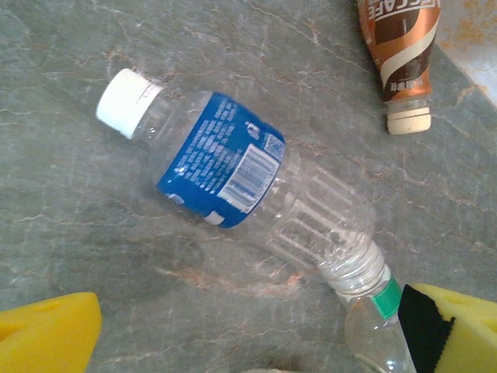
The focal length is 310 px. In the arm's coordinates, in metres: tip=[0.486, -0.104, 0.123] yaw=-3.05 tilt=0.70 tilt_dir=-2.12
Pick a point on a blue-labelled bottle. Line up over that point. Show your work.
Blue-labelled bottle: pixel (221, 162)
Going straight down, the gripper lands at: (173, 258)
Offset right in the picture ≈ 0.009 m
Offset up in the picture ≈ 0.050 m
Picture right, in the arm's axes = (cos(yaw), sin(yaw)) = (cos(-3.05), sin(-3.05)) = (-0.996, -0.091)
Picture up, in the arm's axes = (-sin(yaw), cos(yaw)) = (0.091, -0.996)
Move = offset right · picture right + offset up · picture up = 0.009 · (-0.996, -0.091) + 0.050 · (0.091, -0.996) = (-0.004, -0.051) m
Goal = tip + move = (0.486, -0.104) + (-0.004, -0.051) = (0.482, -0.155) m
Distance to move = √((-0.004)² + (-0.051)²) = 0.051 m
Lined up to begin with (within 0.02 m)? 0.051 ≥ 0.02, so no
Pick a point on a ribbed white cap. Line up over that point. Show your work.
Ribbed white cap: pixel (130, 93)
Going straight down, the gripper lands at: (173, 258)
Offset right in the picture ≈ -0.030 m
Offset up in the picture ≈ 0.084 m
Picture right, in the arm's axes = (cos(yaw), sin(yaw)) = (cos(-3.05), sin(-3.05)) = (-0.996, -0.091)
Picture up, in the arm's axes = (-sin(yaw), cos(yaw)) = (0.091, -0.996)
Move = offset right · picture right + offset up · picture up = -0.030 · (-0.996, -0.091) + 0.084 · (0.091, -0.996) = (0.038, -0.081) m
Goal = tip + move = (0.486, -0.104) + (0.038, -0.081) = (0.524, -0.185) m
Distance to move = √(0.038² + (-0.081)²) = 0.089 m
Lined up to begin with (within 0.02 m)? 0.089 ≥ 0.02, so no
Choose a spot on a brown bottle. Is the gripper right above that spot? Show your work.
Brown bottle: pixel (399, 27)
Going straight down, the gripper lands at: (173, 258)
Offset right in the picture ≈ 0.158 m
Offset up in the picture ≈ 0.164 m
Picture right, in the arm's axes = (cos(yaw), sin(yaw)) = (cos(-3.05), sin(-3.05)) = (-0.996, -0.091)
Picture up, in the arm's axes = (-sin(yaw), cos(yaw)) = (0.091, -0.996)
Move = offset right · picture right + offset up · picture up = 0.158 · (-0.996, -0.091) + 0.164 · (0.091, -0.996) = (-0.142, -0.178) m
Goal = tip + move = (0.486, -0.104) + (-0.142, -0.178) = (0.344, -0.282) m
Distance to move = √((-0.142)² + (-0.178)²) = 0.228 m
Lined up (within 0.02 m)? 0.228 ≥ 0.02, so no
